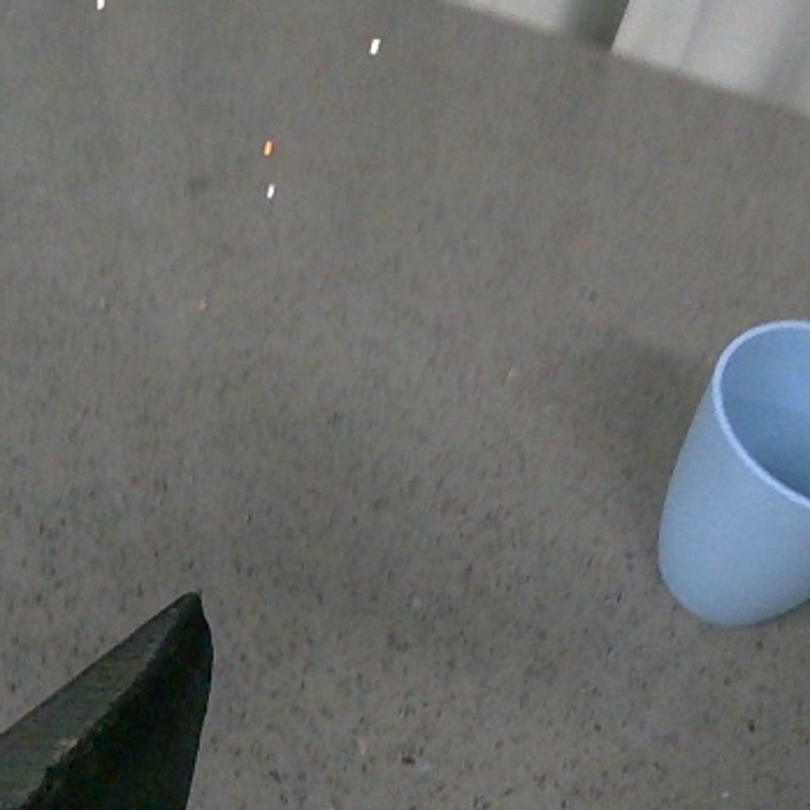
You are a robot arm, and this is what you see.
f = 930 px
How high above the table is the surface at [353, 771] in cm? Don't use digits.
zero centimetres
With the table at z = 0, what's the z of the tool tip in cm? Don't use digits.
twenty-one centimetres
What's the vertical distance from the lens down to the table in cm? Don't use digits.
thirty-one centimetres
